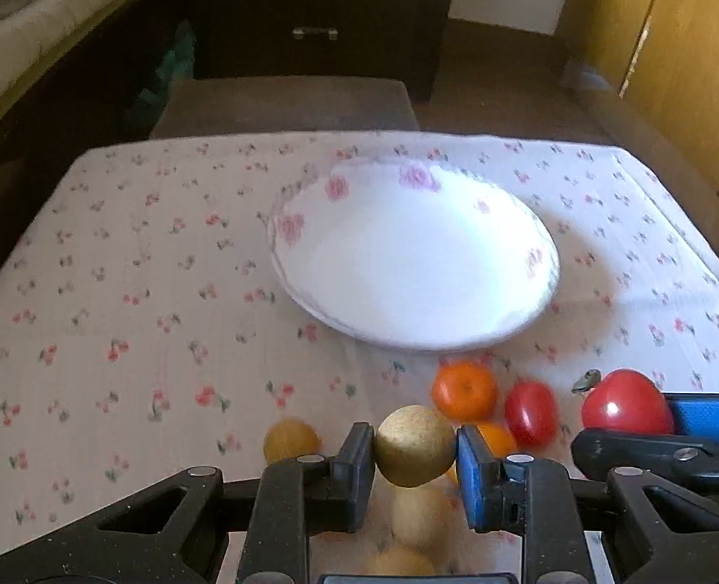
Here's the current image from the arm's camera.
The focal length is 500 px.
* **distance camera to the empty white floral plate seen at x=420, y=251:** 34.3 centimeters
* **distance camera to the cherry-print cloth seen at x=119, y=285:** 30.5 centimeters
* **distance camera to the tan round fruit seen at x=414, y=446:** 14.1 centimeters
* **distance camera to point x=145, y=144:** 43.9 centimeters
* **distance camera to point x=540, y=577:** 5.6 centimeters
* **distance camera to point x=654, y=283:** 34.2 centimeters
